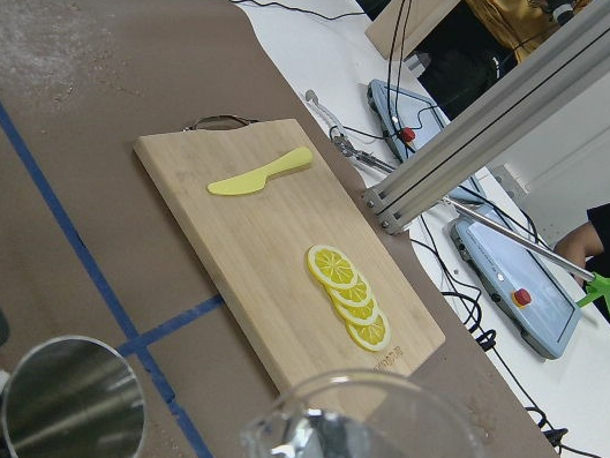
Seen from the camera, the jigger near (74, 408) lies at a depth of 19.5 centimetres.
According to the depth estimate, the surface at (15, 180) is 42.1 centimetres from the camera.
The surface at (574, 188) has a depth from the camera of 233.4 centimetres.
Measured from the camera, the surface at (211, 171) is 53.5 centimetres away.
